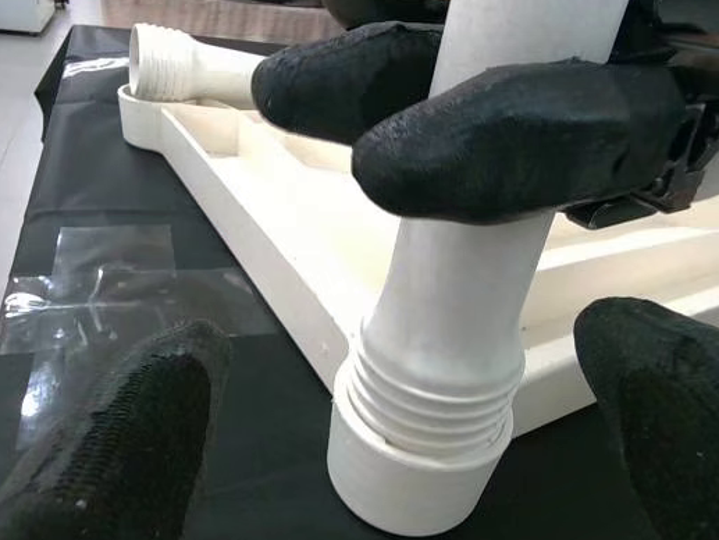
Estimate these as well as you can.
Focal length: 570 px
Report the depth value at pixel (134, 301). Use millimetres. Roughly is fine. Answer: 276 mm
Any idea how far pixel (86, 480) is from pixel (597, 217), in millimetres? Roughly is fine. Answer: 116 mm
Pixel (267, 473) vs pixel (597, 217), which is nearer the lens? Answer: pixel (597, 217)
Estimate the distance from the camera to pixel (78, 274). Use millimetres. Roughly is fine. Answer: 287 mm
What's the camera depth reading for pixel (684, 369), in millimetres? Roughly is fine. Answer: 72 mm
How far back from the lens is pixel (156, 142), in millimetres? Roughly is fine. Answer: 405 mm
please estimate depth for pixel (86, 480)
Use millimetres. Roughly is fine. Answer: 61 mm
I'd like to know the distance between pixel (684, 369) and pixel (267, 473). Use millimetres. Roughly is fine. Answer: 161 mm
